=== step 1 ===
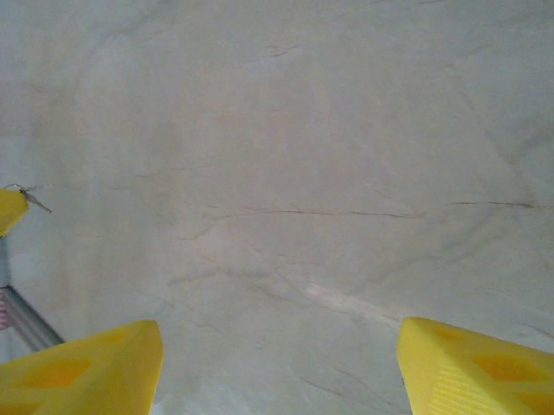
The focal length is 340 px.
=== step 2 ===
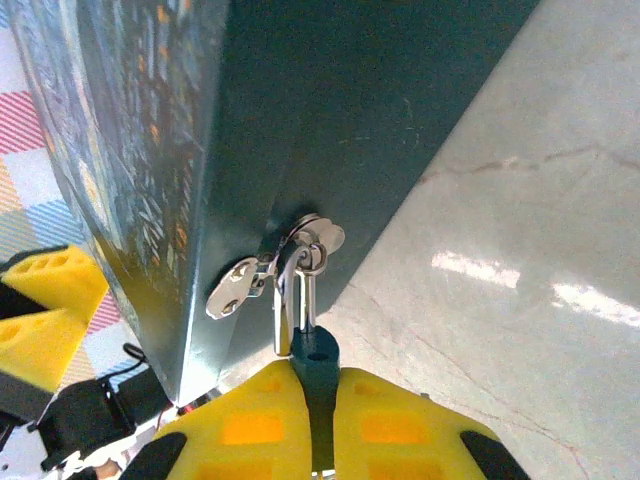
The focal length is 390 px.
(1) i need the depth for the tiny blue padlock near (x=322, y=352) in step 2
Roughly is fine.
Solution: About 83 millimetres.
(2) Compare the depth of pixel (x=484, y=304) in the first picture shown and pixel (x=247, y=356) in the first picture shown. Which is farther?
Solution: Pixel (x=247, y=356) in the first picture shown.
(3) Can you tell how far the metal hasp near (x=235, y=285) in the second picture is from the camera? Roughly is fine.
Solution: About 85 millimetres.
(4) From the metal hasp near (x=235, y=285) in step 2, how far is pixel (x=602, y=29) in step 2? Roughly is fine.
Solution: About 89 millimetres.
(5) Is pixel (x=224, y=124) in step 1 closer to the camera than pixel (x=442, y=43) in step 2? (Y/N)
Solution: N.
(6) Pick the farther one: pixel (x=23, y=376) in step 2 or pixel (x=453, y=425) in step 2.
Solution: Pixel (x=23, y=376) in step 2.
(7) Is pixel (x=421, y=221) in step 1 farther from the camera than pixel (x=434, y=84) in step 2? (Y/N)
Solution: Y.
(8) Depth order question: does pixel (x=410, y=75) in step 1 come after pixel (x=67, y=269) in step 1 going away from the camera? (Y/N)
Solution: N.
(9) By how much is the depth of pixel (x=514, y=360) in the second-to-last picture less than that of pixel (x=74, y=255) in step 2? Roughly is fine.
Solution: 166 millimetres.
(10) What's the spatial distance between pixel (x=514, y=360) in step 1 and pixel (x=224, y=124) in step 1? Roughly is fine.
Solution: About 174 millimetres.
